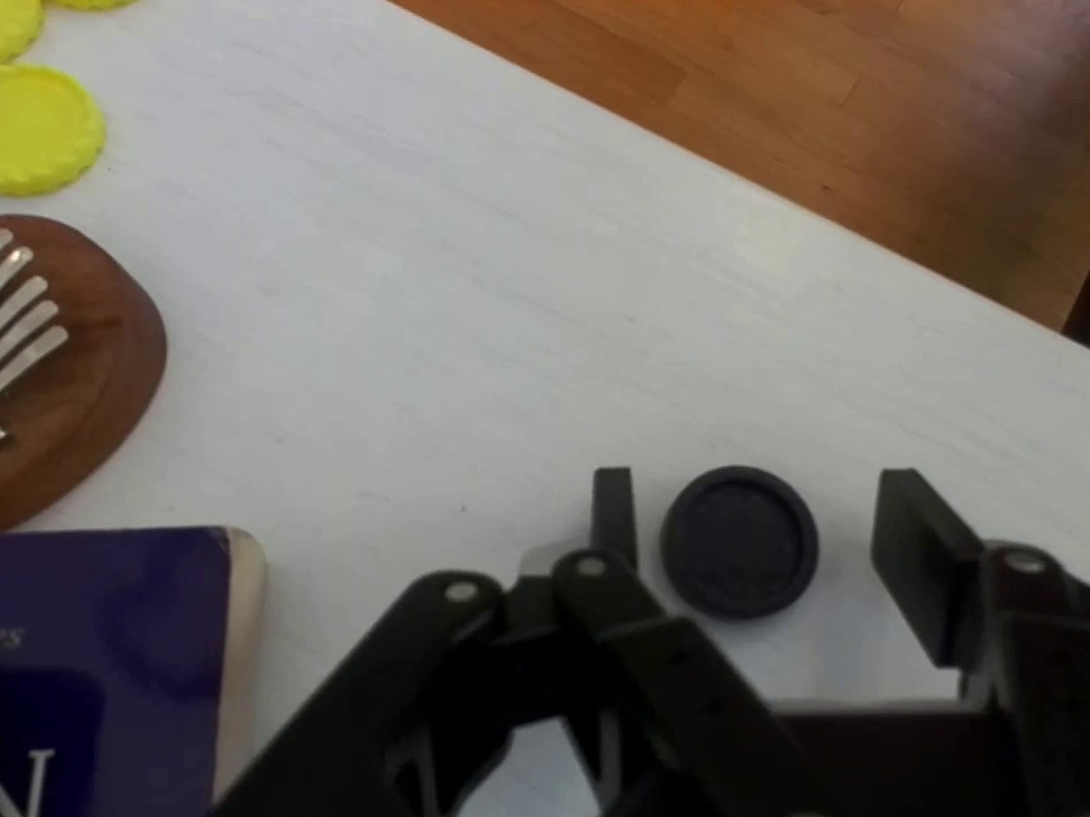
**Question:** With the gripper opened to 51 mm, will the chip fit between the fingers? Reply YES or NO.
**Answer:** YES

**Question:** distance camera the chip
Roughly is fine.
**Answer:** around 169 mm

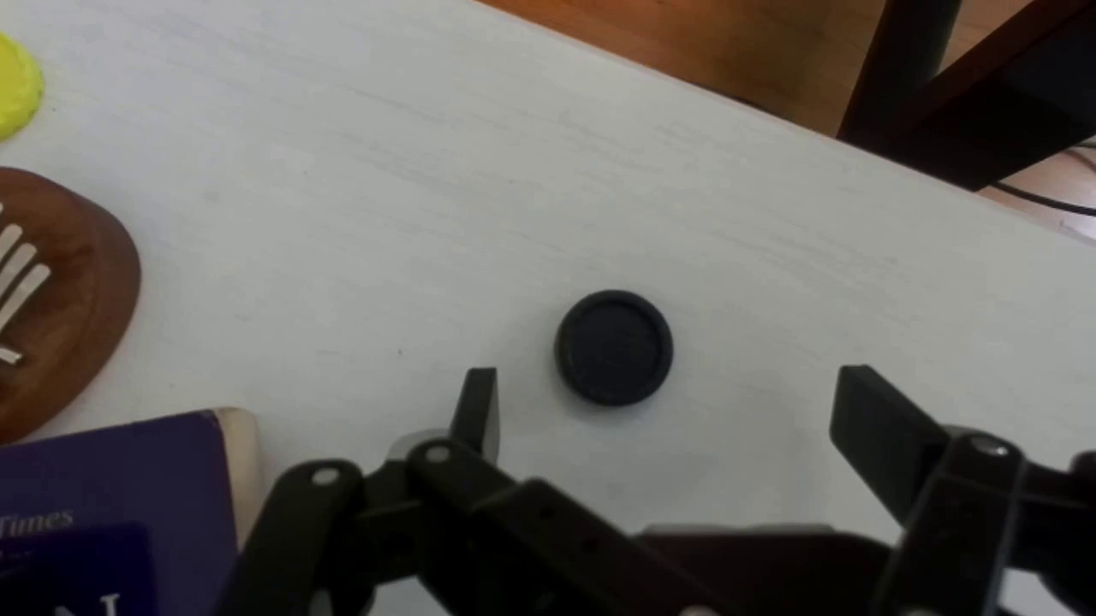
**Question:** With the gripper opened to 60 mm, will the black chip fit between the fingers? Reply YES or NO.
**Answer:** YES

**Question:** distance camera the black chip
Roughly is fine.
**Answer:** around 167 mm

